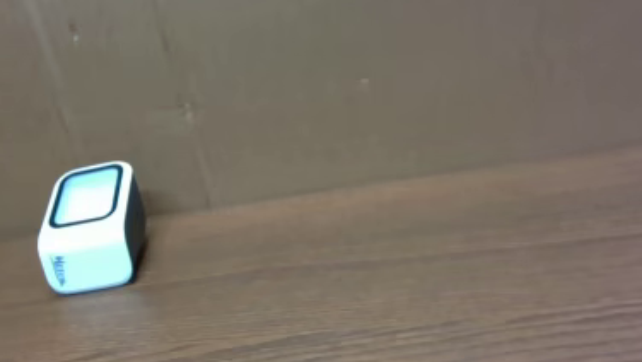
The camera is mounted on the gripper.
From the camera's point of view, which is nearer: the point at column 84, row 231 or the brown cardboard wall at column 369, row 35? the point at column 84, row 231
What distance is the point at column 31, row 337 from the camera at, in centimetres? 44.7cm
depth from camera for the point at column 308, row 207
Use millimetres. 605mm
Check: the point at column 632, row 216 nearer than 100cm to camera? yes
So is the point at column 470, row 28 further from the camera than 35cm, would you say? yes
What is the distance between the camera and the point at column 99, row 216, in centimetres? 50.5cm
